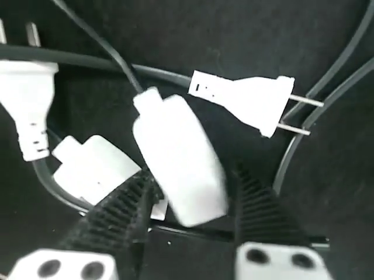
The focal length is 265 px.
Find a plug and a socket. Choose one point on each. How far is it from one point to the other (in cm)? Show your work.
Plug: pixel (251, 105), depth ≈ 10.9 cm
Socket: pixel (179, 169), depth ≈ 10.9 cm
Gap in the image plane ≈ 4.0 cm
Depth gap = 10.9 − 10.9 = 0.0 cm
Total distance = √(gap in the image plane² + depth gap²) = √(4.0² + 0.0²) = 4.0 cm
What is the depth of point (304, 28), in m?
0.107
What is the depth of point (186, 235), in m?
0.144
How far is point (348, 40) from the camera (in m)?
0.108
